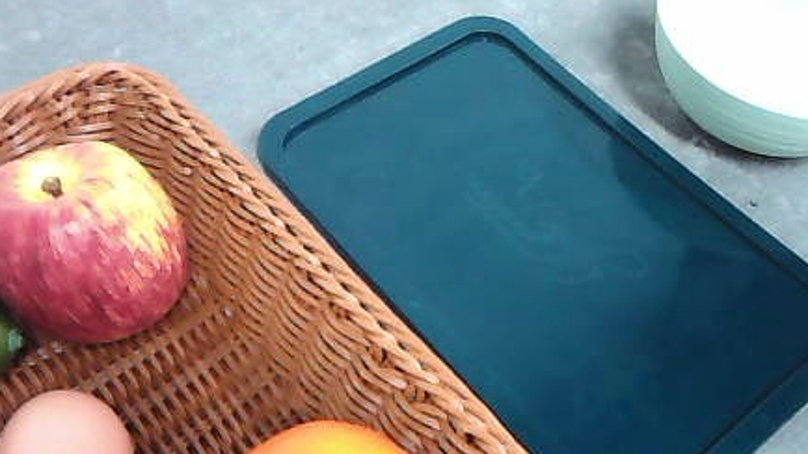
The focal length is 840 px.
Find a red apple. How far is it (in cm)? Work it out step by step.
Pixel: (75, 231)
Edges: (41, 151), (118, 337)
Span in pixels = √((118 - 41)² + (337 - 151)²) = 201 px
Real span ≈ 7.5 cm
Depth = focal length · real span / span in pixels = 840 · 7.5 / 201 = 31.3 cm
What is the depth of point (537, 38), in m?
0.484
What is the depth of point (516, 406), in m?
0.356
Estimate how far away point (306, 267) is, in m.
0.318
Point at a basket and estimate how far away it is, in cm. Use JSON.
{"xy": [278, 341], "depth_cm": 34.2}
